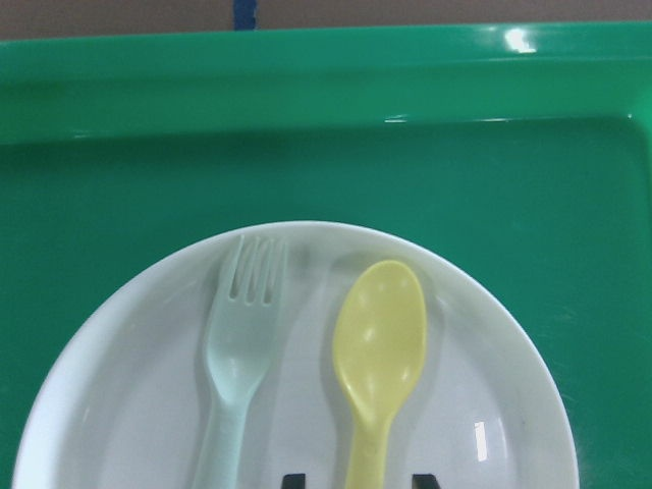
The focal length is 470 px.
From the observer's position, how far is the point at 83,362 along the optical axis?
0.159m

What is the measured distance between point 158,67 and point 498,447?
18.0 centimetres

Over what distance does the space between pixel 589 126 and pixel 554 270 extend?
6.2 cm

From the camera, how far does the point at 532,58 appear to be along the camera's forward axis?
0.162 meters

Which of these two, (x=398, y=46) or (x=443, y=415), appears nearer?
(x=398, y=46)

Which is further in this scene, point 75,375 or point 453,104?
point 453,104

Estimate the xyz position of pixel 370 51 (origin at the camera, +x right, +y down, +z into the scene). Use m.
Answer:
(0.014, -0.065, 0.157)

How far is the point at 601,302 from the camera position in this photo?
191 mm

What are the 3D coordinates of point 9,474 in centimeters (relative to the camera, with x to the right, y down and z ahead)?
(-11.4, 8.2, 16.9)

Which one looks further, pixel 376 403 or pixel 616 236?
pixel 616 236

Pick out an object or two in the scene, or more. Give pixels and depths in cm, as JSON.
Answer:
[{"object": "white plate", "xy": [489, 406], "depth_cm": 17.8}, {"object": "green tray", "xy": [153, 173], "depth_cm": 18.0}, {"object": "pale grey-green fork", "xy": [241, 335], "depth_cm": 17.0}, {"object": "yellow spoon", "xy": [380, 335], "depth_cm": 17.0}]

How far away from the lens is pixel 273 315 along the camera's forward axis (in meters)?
0.173

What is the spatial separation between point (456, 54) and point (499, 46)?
0.59 inches

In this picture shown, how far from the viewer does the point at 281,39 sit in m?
0.154

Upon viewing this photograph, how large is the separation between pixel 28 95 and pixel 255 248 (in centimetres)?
9.0

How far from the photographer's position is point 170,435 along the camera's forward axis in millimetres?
171

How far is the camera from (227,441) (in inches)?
6.53

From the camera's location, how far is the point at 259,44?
153 millimetres
